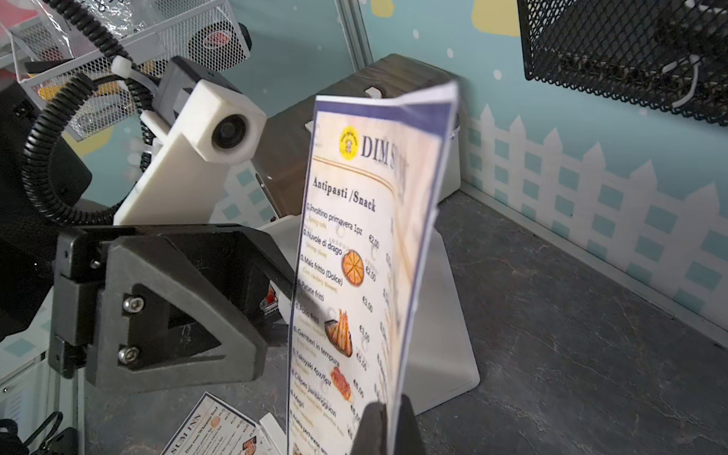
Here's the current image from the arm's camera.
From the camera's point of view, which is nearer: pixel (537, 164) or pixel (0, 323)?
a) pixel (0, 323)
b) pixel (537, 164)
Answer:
a
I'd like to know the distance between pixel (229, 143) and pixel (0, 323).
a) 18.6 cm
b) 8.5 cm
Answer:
a
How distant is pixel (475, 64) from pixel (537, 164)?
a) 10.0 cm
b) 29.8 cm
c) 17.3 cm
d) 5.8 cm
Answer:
c
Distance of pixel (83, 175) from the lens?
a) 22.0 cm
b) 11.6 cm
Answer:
a
